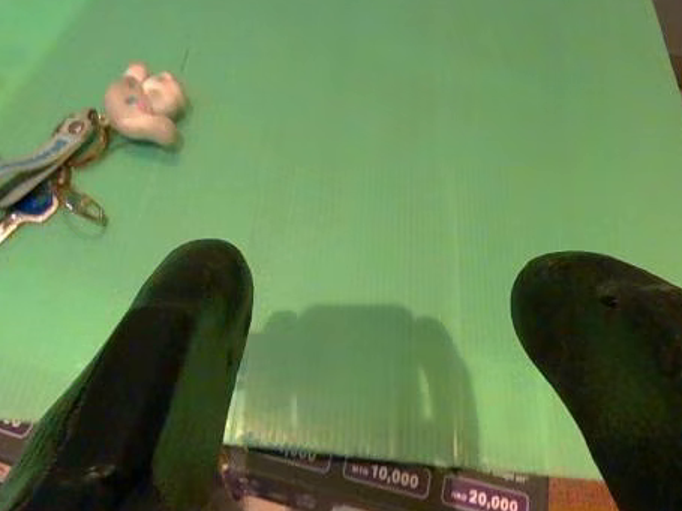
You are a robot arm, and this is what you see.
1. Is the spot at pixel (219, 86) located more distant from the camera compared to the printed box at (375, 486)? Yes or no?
yes
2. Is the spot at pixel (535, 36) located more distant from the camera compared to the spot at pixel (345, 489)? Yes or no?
yes
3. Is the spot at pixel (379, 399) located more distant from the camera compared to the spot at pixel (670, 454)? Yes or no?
yes
